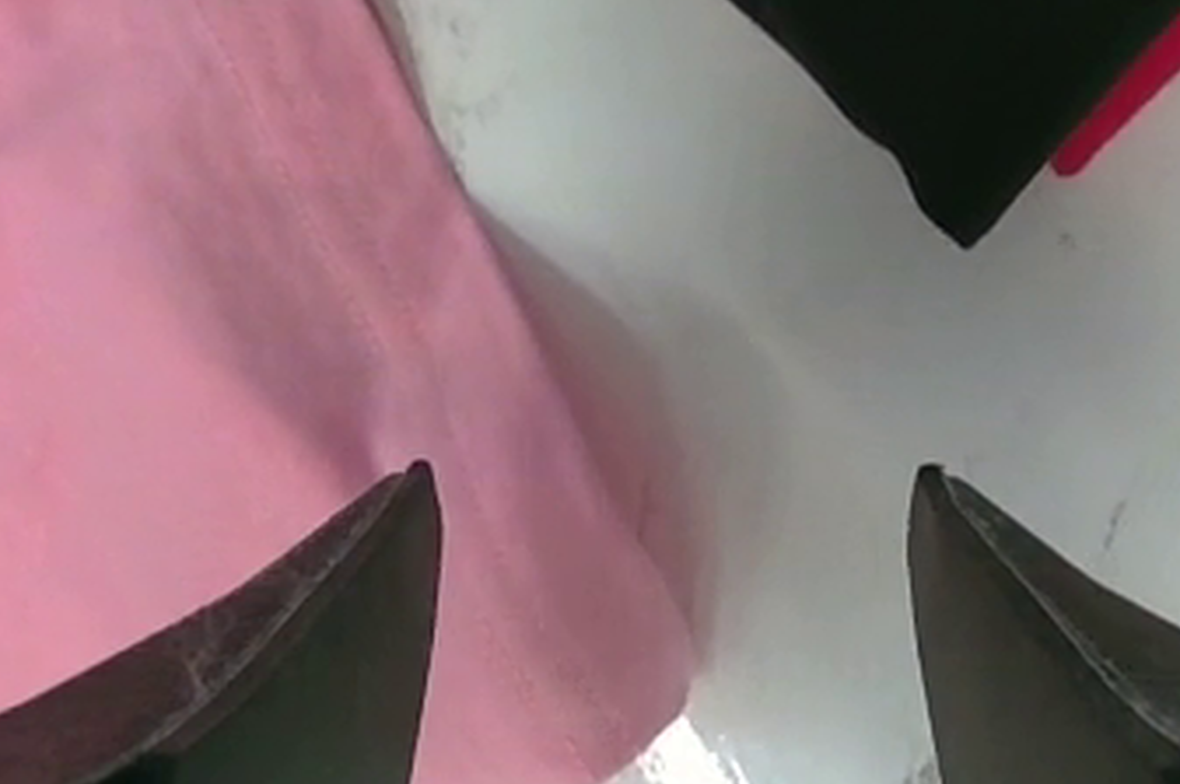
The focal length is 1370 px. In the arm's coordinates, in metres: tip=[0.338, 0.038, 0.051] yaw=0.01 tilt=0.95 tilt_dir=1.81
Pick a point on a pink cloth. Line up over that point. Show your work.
Pink cloth: at (36, 253)
Spot straight below the gripper: (760, 485)
Error right in the image ~ -0.114 m
Error up in the image ~ 0.034 m
Image right, in the arm's axes = (cos(yaw), sin(yaw)) = (cos(0.01), sin(0.01)) = (1.000, 0.010)
Image up, in the arm's axes = (-sin(yaw), cos(yaw)) = (-0.010, 1.000)
Move = error right * image right + error up * image up = -0.114 * (1.000, 0.010) + 0.034 * (-0.010, 1.000) = (-0.114, 0.033) m
New position = tip + move = (0.338, 0.038) + (-0.114, 0.033) = (0.224, 0.071) m
Distance to move = sqrt((-0.114)**2 + 0.033**2) = 0.119 m
Lined up before moving (within 0.02 m)? 0.119 >= 0.02, so no
